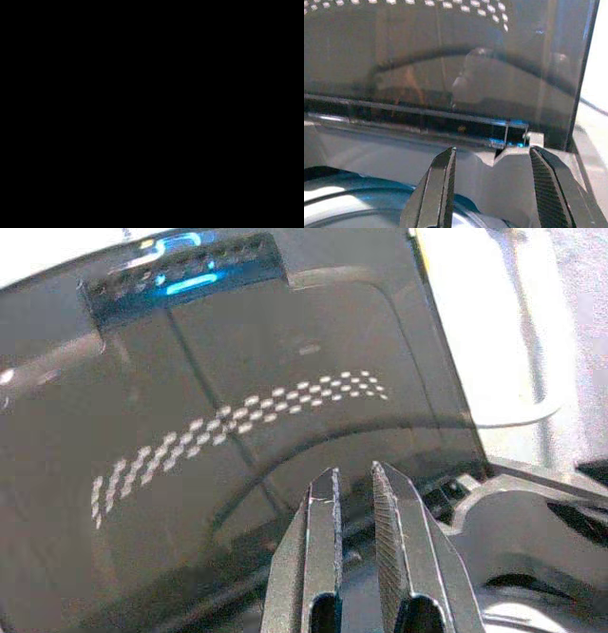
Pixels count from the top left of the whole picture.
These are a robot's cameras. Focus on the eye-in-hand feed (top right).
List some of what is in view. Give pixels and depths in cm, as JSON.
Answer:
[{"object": "lid hinge", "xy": [512, 137], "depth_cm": 22.7}]

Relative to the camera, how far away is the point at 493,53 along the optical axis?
0.756ft

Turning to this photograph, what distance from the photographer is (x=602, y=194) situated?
135 mm

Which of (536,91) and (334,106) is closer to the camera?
(536,91)

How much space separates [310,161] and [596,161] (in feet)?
1.162

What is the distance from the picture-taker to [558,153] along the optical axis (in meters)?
0.194

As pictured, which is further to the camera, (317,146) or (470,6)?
(317,146)

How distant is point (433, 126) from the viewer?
0.861 ft

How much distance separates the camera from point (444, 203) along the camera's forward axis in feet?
0.246

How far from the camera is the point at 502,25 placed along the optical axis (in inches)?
8.73

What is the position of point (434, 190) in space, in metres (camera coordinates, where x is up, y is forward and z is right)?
(-0.026, 0.079, -0.007)

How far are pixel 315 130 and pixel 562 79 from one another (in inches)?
11.81

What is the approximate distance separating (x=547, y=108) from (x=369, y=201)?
309mm

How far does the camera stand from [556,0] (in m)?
0.199

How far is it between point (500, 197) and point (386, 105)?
0.547 ft

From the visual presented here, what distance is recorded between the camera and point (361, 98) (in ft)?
1.017

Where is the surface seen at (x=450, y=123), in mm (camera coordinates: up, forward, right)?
(-10, 252, -6)
